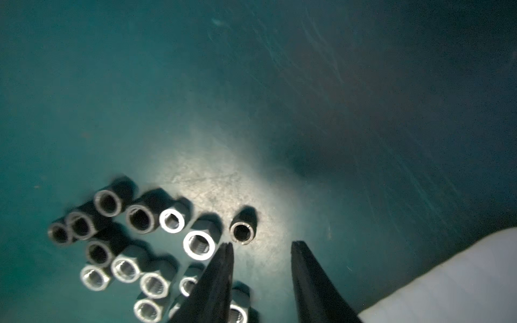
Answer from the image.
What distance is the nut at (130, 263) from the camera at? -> Around 15.1cm.
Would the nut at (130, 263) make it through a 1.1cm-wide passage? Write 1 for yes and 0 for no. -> 0
